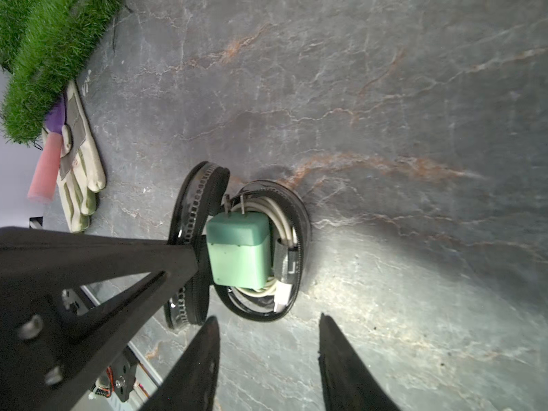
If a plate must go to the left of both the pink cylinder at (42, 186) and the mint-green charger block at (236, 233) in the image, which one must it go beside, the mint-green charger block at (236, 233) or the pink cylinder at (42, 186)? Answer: the pink cylinder
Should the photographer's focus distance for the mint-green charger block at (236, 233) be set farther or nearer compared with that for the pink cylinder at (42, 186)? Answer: nearer
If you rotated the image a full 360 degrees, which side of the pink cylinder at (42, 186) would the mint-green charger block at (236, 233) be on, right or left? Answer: right
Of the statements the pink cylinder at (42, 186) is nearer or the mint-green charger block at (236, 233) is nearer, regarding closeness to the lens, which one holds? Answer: the mint-green charger block is nearer
